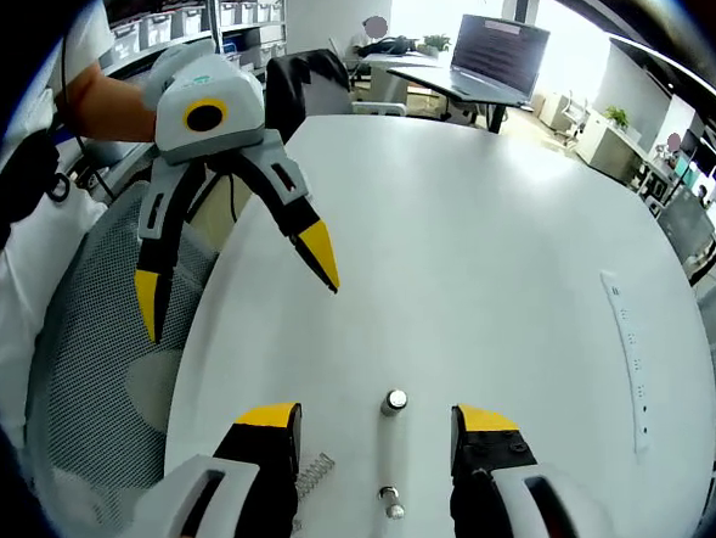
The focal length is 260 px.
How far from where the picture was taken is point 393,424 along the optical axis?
190 mm

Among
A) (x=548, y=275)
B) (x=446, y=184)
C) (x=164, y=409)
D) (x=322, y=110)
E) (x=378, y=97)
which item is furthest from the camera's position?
(x=378, y=97)

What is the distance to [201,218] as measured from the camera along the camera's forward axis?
147.8 cm

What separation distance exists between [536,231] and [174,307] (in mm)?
515

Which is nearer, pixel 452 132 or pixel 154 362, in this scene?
pixel 154 362

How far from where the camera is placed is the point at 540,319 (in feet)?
0.797

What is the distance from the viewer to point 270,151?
168 mm

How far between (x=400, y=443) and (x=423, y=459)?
0.084 feet

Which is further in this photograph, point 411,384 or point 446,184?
point 446,184

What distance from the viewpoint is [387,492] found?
14.8cm

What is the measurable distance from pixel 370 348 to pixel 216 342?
0.525 feet

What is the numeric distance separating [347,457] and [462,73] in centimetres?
97.2

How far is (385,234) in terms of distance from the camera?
0.318 metres

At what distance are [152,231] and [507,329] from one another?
0.330 meters

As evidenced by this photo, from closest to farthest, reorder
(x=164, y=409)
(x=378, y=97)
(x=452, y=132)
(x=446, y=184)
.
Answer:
(x=164, y=409) → (x=446, y=184) → (x=452, y=132) → (x=378, y=97)

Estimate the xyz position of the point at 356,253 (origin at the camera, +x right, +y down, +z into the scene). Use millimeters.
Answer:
(-1, -18, 300)

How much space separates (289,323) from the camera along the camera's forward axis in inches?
9.79

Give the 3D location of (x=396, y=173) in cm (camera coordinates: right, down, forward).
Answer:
(6.2, -15.7, 40.0)

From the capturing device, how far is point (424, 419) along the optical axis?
19.1 cm

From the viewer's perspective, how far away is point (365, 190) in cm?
37.1

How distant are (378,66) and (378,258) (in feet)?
6.255

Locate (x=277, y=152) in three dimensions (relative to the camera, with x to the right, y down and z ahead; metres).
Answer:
(-0.059, -0.086, 0.170)

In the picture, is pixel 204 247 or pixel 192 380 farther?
pixel 204 247
